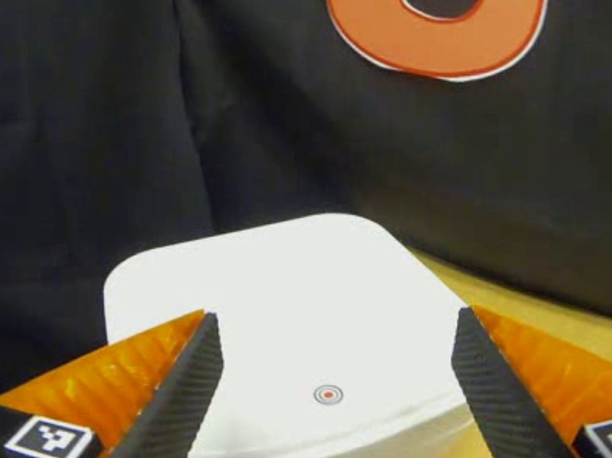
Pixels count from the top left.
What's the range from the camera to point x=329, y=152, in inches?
Approx. 25 inches.

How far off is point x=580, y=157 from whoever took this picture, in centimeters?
Approx. 41 centimeters.

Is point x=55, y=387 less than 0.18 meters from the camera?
Yes.

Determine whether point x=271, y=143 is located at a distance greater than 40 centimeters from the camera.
Yes.

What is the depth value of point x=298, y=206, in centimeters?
Approx. 75 centimeters.

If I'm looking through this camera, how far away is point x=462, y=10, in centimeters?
Approx. 41 centimeters.

